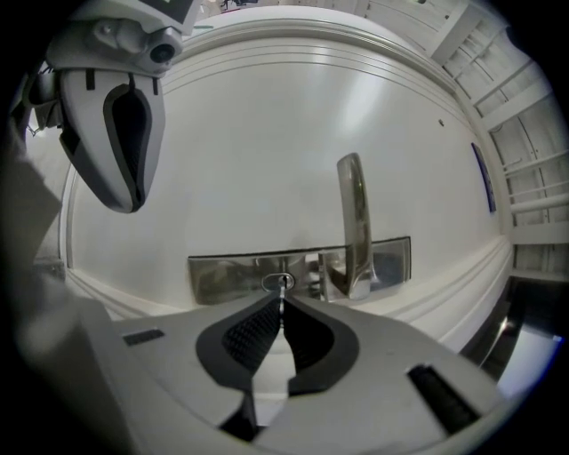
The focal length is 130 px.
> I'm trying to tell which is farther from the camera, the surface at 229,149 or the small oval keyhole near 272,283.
The surface at 229,149.
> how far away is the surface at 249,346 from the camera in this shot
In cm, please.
6.0 cm.
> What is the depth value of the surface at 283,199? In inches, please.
6.5 in.
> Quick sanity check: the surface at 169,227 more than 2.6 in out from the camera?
Yes.
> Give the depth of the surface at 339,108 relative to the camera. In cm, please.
17.4 cm.
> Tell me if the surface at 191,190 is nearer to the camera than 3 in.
No.
